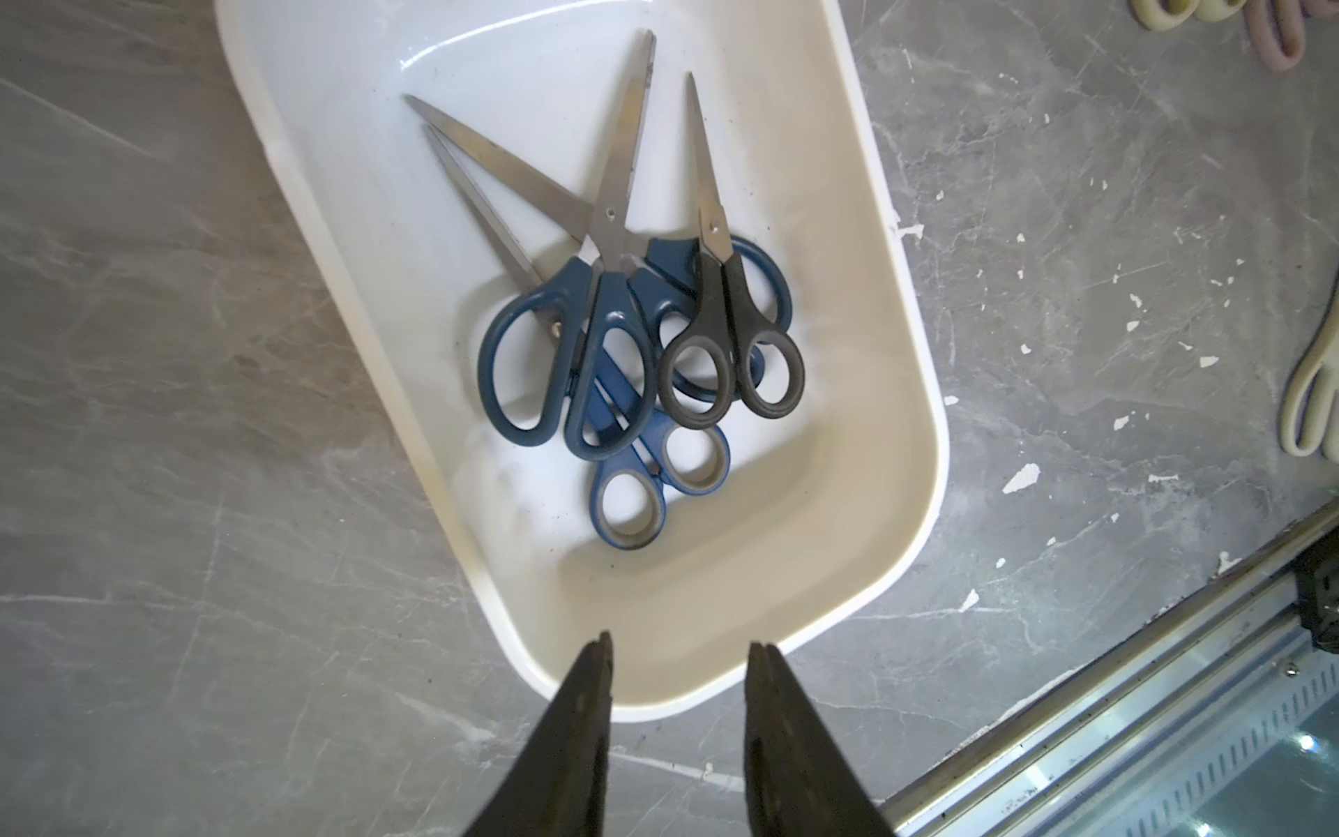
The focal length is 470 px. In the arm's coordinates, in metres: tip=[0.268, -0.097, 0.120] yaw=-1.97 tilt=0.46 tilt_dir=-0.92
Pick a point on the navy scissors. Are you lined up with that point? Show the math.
Navy scissors: at (662, 286)
Where the gripper would land: (610, 510)
Offset right in the picture ≈ 0.021 m
Offset up in the picture ≈ 0.090 m
Picture right, in the arm's axes = (cos(yaw), sin(yaw)) = (cos(-1.97), sin(-1.97)) = (-0.389, -0.921)
Picture up, in the arm's axes = (-sin(yaw), cos(yaw)) = (0.921, -0.389)
Move = offset right · picture right + offset up · picture up = 0.021 · (-0.389, -0.921) + 0.090 · (0.921, -0.389) = (0.075, -0.054) m
Goal = tip + move = (0.268, -0.097) + (0.075, -0.054) = (0.343, -0.151) m
Distance to move = √(0.075² + (-0.054)²) = 0.092 m
Lined up (within 0.02 m)? 0.092 ≥ 0.02, so no
